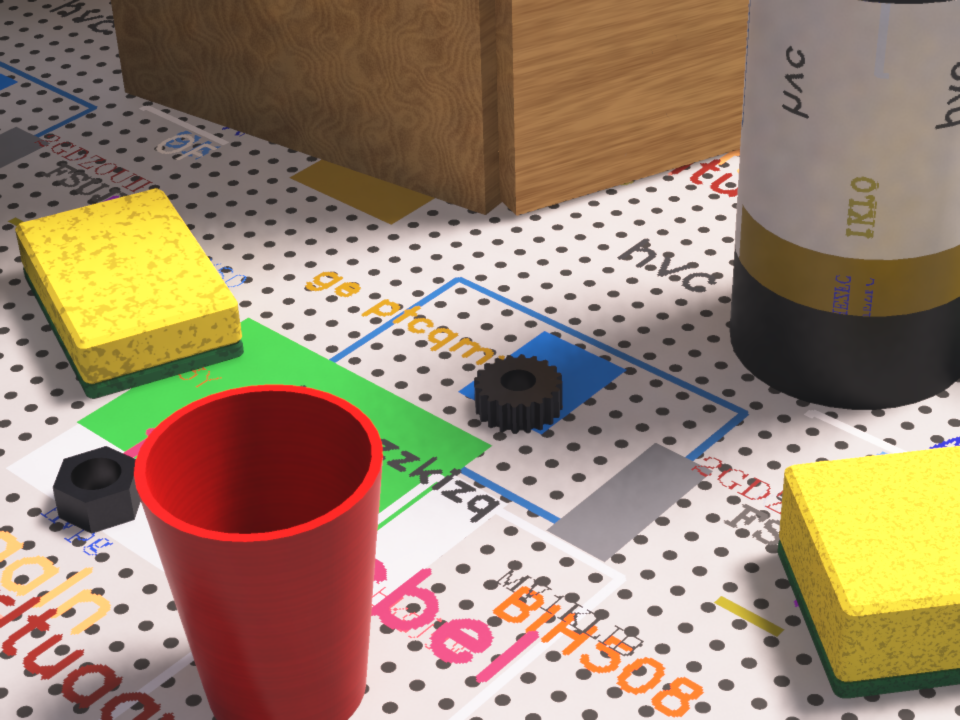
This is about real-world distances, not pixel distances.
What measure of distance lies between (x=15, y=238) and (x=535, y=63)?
0.22m

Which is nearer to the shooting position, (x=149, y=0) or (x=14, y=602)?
(x=14, y=602)

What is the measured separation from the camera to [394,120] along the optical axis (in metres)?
0.78

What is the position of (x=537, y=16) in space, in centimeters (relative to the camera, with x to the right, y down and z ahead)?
(2.2, -13.1, 72.7)

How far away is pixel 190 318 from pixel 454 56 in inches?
5.98

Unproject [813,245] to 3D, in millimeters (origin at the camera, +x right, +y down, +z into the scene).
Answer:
(111, -38, 637)

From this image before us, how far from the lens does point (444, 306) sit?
0.73 metres

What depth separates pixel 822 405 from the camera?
67.2 centimetres

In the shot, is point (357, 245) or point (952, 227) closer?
point (952, 227)

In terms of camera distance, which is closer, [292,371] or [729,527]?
[729,527]

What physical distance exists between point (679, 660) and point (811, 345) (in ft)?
0.46

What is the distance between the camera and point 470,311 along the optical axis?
725 mm

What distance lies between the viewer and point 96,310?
688mm

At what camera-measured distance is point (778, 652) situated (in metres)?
0.57

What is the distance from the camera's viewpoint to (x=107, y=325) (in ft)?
2.23

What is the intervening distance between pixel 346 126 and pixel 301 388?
279mm

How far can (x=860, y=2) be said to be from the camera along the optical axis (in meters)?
0.58

